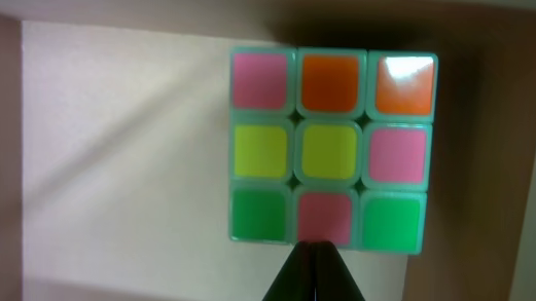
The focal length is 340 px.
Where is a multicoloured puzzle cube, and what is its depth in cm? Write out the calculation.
Pixel: (331, 105)
Endpoints: (230, 145), (430, 153)
Size in the image = √((430 - 230)² + (153 - 145)²) = 200 px
Actual size ≈ 5.5 cm
Depth = focal length × actual size / size in the image = 340 × 5.5 / 200 = 9.3 cm
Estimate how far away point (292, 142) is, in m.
0.09
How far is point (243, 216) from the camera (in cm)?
9.5
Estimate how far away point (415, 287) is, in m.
0.14
